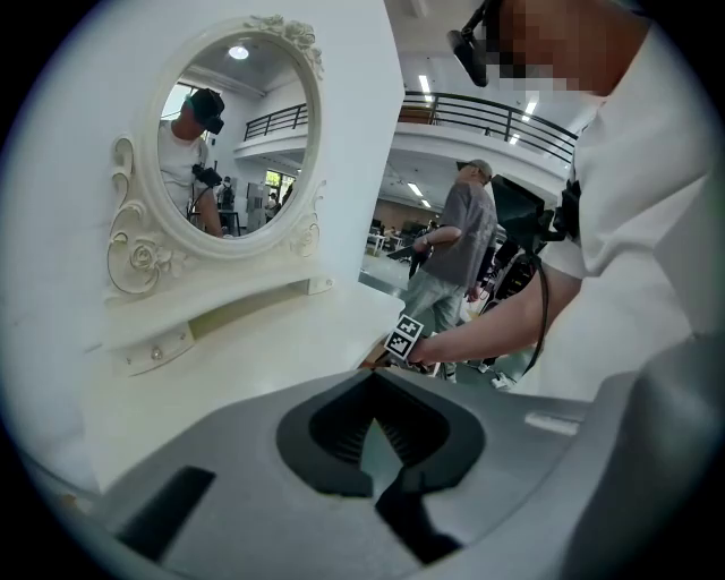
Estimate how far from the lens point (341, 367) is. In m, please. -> roughly 0.383 m
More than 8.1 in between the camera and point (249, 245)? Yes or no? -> yes
